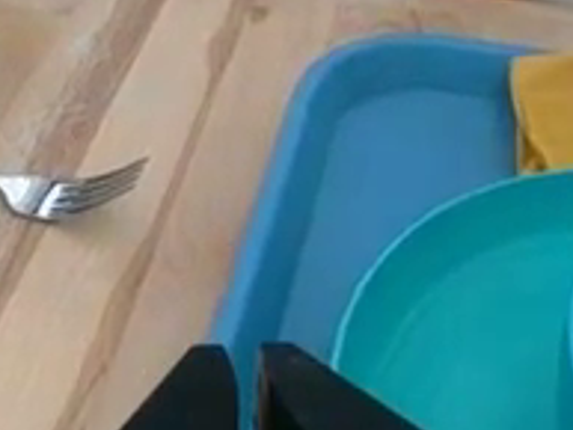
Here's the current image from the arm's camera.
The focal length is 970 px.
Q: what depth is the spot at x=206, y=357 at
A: 0.100 m.
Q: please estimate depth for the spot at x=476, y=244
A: 0.373 m.
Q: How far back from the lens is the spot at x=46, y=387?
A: 0.339 m.
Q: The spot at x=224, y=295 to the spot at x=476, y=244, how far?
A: 0.098 m.
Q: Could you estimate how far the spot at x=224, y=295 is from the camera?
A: 0.347 m.
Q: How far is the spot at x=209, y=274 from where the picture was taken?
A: 0.388 m.
